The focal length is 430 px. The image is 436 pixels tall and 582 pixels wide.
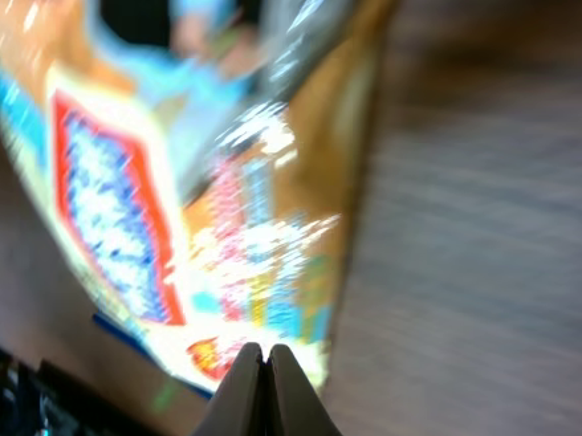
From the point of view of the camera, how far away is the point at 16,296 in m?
0.35

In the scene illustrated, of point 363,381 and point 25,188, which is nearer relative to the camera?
point 363,381

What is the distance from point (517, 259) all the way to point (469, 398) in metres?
0.07

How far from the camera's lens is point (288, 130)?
4.19 inches

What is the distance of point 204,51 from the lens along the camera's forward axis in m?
0.10

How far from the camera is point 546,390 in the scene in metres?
0.14

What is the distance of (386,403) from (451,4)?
15.0 cm

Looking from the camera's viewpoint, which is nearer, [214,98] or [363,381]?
[214,98]

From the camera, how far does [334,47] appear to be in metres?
0.10

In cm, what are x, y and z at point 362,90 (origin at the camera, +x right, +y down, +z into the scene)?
(1.7, -3.1, 10.5)

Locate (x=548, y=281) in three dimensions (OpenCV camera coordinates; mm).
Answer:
(65, 16, 113)

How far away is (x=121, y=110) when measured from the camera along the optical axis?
11.6 cm

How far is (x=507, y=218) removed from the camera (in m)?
0.11

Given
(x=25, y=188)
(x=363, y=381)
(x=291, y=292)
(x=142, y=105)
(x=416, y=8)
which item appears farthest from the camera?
(x=25, y=188)

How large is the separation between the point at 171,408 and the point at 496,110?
31.8 cm

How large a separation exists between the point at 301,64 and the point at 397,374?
0.398 feet

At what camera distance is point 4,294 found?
1.213 ft

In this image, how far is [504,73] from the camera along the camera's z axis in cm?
9.1

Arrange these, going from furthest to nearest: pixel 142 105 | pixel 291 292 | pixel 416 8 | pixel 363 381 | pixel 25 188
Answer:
pixel 25 188
pixel 363 381
pixel 291 292
pixel 142 105
pixel 416 8

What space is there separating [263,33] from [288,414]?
7.7cm

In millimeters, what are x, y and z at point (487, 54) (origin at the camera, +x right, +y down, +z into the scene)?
(40, -34, 90)

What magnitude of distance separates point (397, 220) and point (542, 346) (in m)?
0.05

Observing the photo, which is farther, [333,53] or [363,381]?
[363,381]
